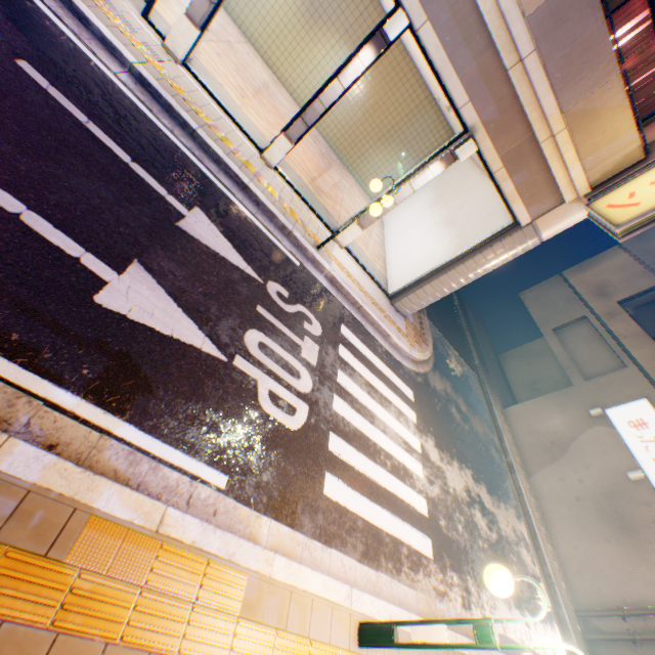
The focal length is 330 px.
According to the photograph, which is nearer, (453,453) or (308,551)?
(308,551)

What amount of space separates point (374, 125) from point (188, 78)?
351 inches

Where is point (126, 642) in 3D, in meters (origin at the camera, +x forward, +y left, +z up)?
(2.44, 1.50, -2.34)

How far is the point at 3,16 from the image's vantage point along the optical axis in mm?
4551

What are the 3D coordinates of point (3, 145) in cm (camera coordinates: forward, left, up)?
(370, 366, 205)

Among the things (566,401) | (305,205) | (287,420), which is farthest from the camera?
(566,401)

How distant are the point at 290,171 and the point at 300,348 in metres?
6.05

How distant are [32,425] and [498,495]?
492 inches

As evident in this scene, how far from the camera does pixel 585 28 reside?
620 cm

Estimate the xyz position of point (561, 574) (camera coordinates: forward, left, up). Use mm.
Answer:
(11367, -8117, -8579)

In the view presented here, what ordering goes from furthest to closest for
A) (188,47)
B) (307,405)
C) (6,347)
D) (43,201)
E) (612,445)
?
(612,445), (188,47), (307,405), (43,201), (6,347)

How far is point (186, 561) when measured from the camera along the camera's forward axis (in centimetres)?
297

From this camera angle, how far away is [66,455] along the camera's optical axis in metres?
2.83

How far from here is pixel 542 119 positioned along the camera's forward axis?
722 cm

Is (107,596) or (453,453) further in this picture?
(453,453)

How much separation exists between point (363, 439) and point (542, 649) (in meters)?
7.55

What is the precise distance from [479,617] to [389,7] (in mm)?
14126

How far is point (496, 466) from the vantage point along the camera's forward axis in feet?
40.3

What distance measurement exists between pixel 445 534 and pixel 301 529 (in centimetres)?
441

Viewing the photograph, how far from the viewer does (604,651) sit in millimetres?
9883

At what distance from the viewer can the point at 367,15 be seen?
39.1ft

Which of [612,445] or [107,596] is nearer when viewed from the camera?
[107,596]

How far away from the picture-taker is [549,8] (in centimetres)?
608
